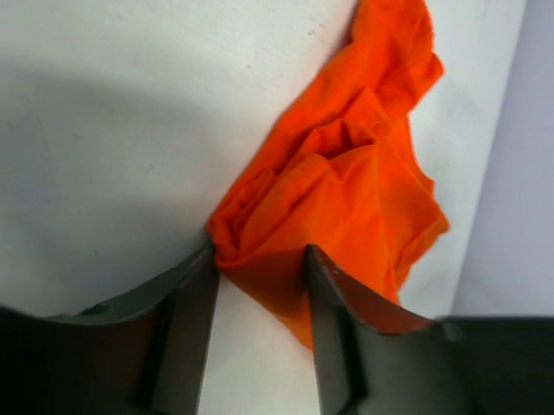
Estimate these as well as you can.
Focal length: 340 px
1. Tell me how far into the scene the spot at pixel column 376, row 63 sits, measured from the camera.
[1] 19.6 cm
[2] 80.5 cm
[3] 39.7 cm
1
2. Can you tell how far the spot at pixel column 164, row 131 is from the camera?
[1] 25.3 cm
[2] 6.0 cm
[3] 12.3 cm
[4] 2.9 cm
3
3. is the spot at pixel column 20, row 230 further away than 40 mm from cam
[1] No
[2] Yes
2
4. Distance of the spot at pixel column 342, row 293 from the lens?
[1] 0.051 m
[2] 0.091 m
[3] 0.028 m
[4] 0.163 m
2
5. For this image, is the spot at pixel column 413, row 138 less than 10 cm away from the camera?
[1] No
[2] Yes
1
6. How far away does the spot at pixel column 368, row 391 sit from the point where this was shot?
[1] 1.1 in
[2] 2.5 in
2
